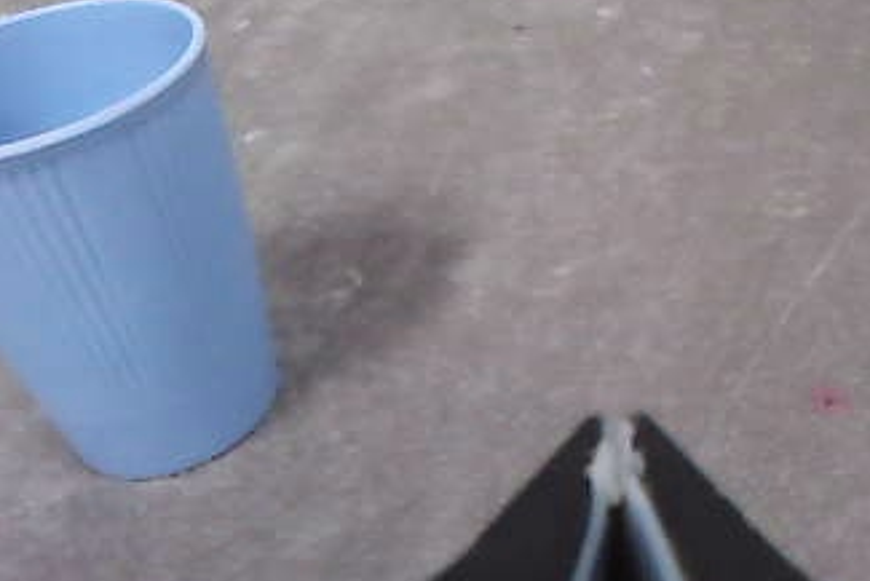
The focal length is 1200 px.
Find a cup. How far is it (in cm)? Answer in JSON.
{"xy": [46, 148], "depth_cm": 24.9}
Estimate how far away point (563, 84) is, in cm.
46.9
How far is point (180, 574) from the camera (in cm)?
28.8
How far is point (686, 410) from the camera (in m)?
0.308
